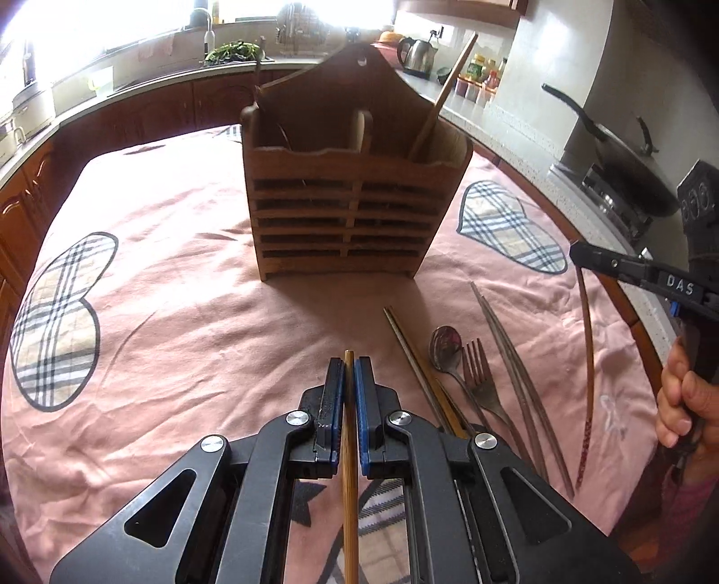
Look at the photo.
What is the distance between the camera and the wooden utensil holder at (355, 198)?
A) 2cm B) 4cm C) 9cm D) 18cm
D)
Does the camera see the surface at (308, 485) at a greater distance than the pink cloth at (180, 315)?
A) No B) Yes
A)
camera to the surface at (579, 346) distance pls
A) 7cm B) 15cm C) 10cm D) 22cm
D)
